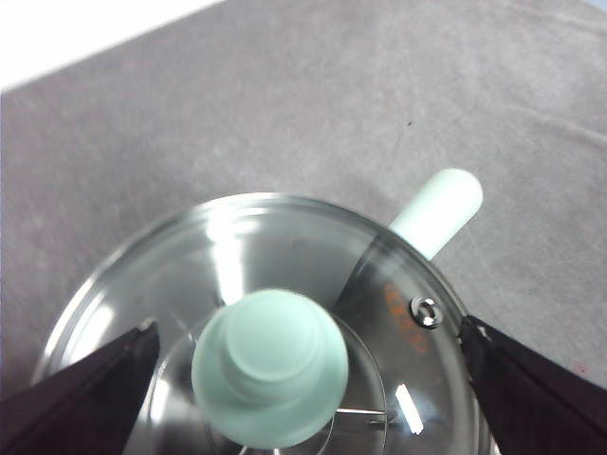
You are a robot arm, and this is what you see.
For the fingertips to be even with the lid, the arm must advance 2.2 inches.
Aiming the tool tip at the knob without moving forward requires 0.5 inches left and 0.2 inches down.
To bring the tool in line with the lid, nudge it right.
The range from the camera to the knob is 4.5 inches.
